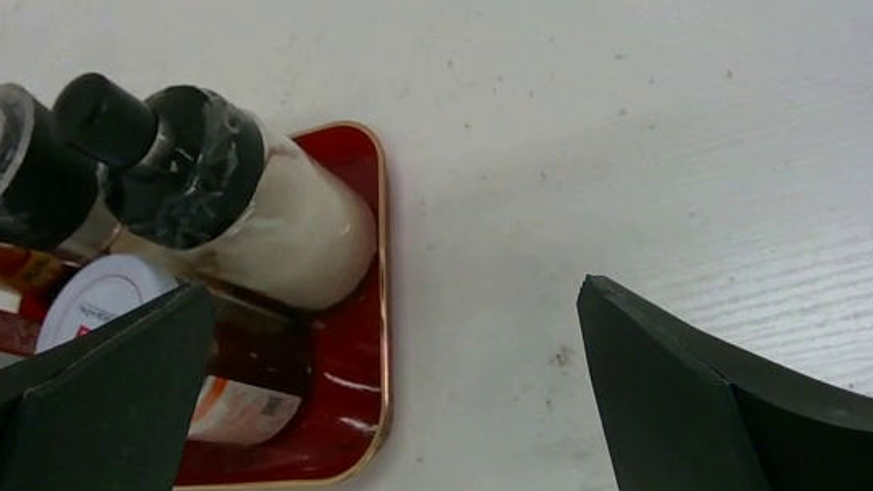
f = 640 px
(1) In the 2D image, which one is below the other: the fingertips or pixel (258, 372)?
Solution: In the 2D image, pixel (258, 372) is below the fingertips.
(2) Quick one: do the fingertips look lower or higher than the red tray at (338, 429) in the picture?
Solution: The fingertips are higher in the picture.
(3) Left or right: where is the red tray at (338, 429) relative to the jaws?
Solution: Going by the photo, left.
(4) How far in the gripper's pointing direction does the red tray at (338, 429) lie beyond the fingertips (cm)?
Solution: About 2.4 cm, forward only.
